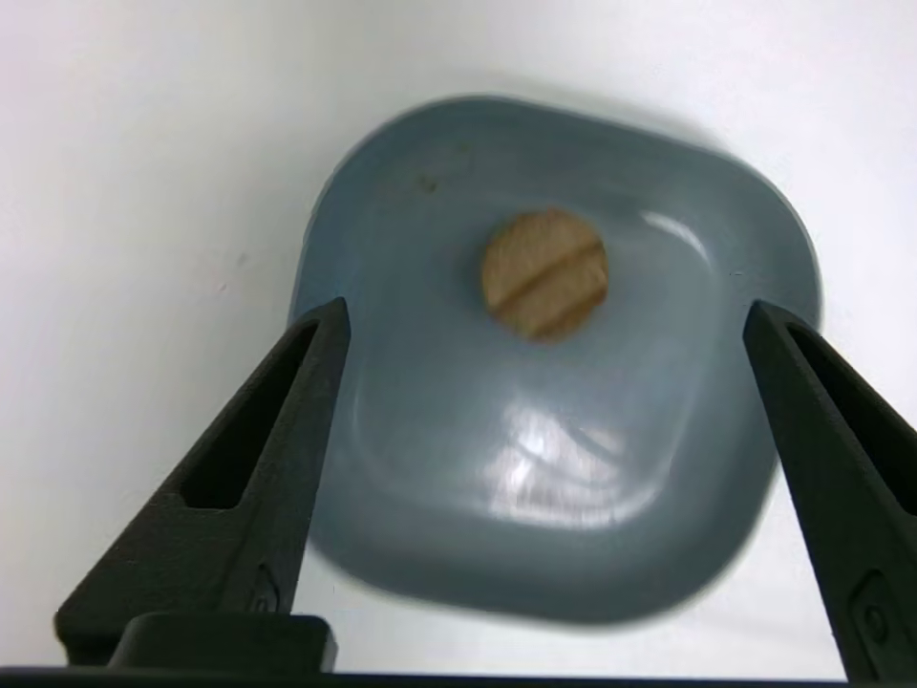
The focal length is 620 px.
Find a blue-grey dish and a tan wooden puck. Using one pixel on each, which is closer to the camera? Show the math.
Blue-grey dish: pixel (564, 498), depth: about 19.3 cm
Tan wooden puck: pixel (545, 276), depth: about 16.0 cm
Compare the depths: 16.0 < 19.3
Closer: tan wooden puck
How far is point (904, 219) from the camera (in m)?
0.188
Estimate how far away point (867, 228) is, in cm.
18.8
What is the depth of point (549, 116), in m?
0.160
